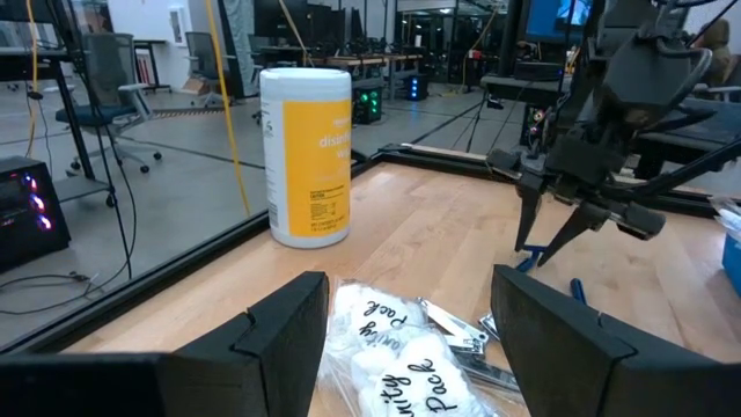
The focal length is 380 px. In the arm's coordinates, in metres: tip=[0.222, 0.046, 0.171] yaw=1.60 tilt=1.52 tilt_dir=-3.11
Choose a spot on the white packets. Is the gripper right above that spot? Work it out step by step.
White packets: pixel (382, 359)
Going straight down, the gripper lands: below the picture
Error right in the picture ≈ 0.001 m
Error up in the picture ≈ 0.098 m
Picture right, in the arm's axes = (cos(yaw), sin(yaw)) = (cos(1.60), sin(1.60)) = (-0.029, 1.000)
Picture up, in the arm's axes = (-sin(yaw), cos(yaw)) = (-1.000, -0.029)
Move = error right × picture right + error up × picture up = 0.001 × (-0.029, 1.000) + 0.098 × (-1.000, -0.029) = (-0.098, -0.002) m
New position = tip + move = (0.222, 0.046) + (-0.098, -0.002) = (0.124, 0.044) m
Distance to move = √((-0.098)² + (-0.002)²) = 0.098 m
Lined up (within 0.02 m)? 0.098 ≥ 0.02, so no
